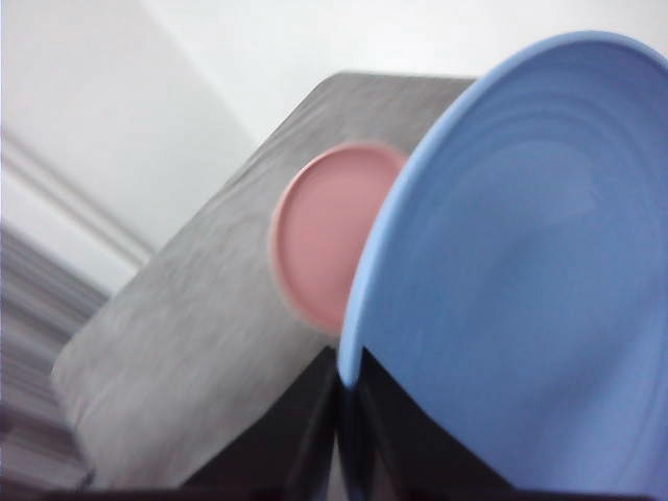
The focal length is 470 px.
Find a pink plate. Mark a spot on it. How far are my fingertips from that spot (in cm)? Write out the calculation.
Where the fingertips would meet: at (346, 362), depth ≈ 12.3 cm
Pink plate: at (328, 208), depth ≈ 47.7 cm
Ahead = object depth − fingertip depth = 47.7 − 12.3 = 35.4 cm
Right of the fingertips ≈ -1.5 cm
Down from the fingertips ≈ -7.1 cm
Straight-line distance = √(ahead² + right² + down²) = √(35.4² + (-1.5)² + (-7.1)²) = 36.1 cm
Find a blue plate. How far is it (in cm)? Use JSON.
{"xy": [508, 296], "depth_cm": 15.4}
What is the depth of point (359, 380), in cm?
10.2
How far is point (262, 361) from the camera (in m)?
0.585
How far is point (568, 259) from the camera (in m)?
0.164
